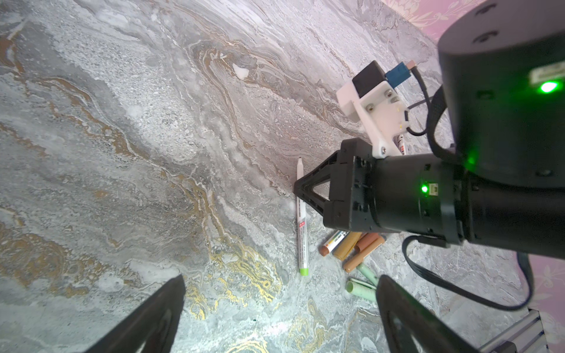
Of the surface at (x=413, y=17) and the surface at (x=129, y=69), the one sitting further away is the surface at (x=413, y=17).
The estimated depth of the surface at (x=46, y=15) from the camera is 171 mm.
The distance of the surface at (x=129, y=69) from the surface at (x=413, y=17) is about 716 mm.
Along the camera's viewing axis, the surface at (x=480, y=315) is 382 mm out.
